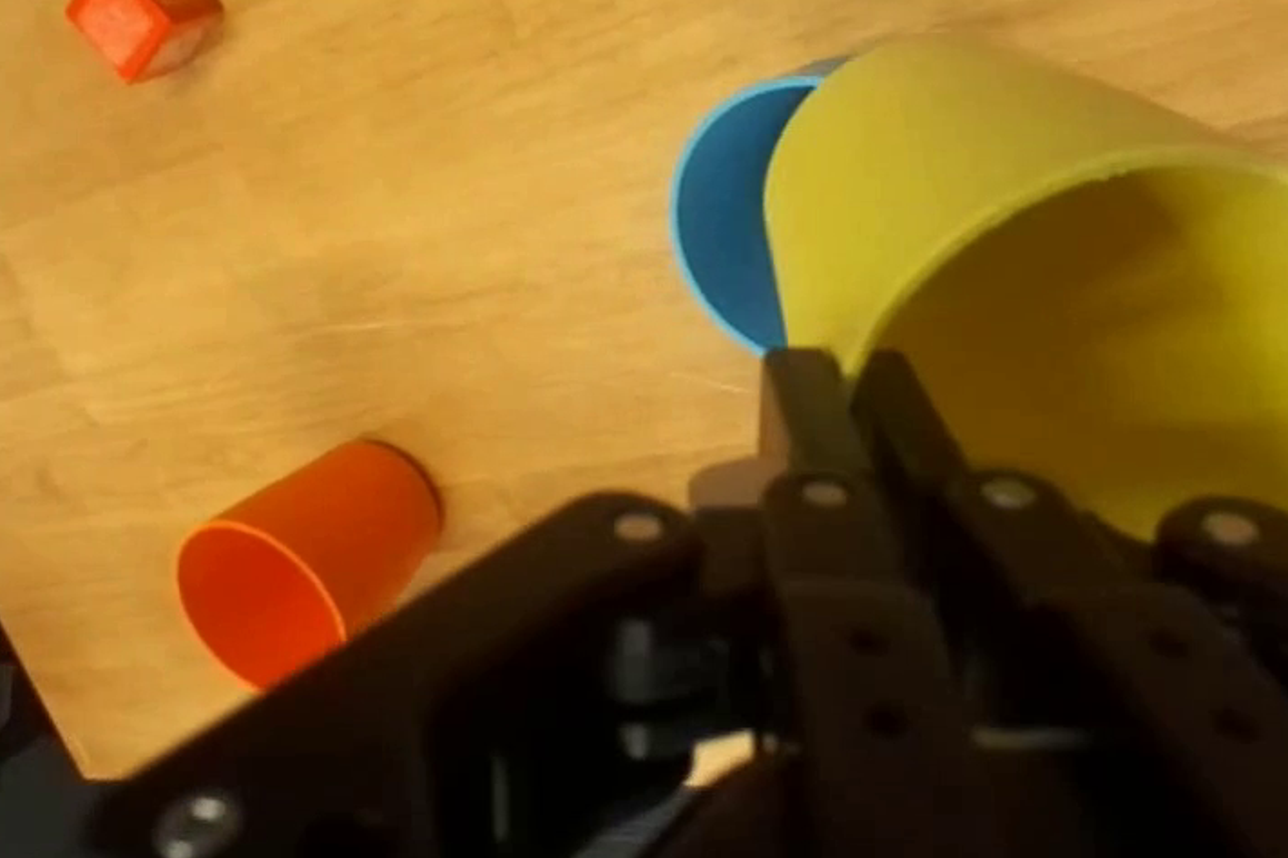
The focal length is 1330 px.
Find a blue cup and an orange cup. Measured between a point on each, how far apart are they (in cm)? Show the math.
Blue cup: at (721, 225), depth ≈ 35.4 cm
Orange cup: at (366, 514), depth ≈ 49.5 cm
Offset across the image ≈ 15.6 cm
Depth offset = 49.5 - 35.4 = 14.1 cm
Distance = √(offset across the image² + depth offset²) = √(15.6² + 14.1²) = 21.0 cm
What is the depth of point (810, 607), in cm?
10.1
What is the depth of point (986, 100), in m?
0.19
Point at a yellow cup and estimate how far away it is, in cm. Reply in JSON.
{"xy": [966, 172], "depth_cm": 16.6}
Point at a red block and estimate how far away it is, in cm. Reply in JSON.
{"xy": [145, 9], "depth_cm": 46.4}
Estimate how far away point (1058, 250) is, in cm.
22.0
